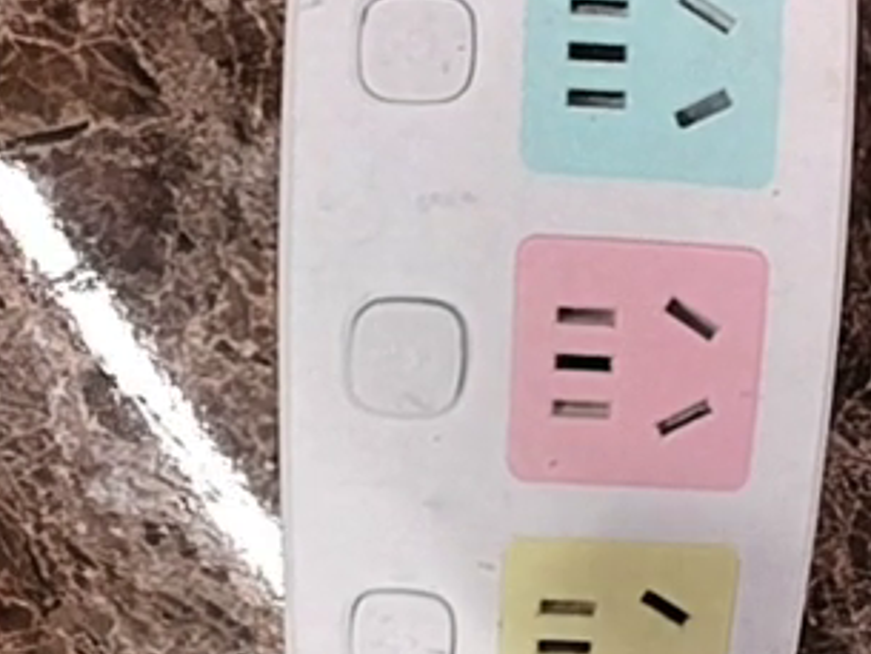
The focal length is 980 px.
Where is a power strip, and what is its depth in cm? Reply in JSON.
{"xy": [569, 112], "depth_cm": 12.2}
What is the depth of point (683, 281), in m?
0.127
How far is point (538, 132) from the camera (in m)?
0.123
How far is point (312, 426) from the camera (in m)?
0.134
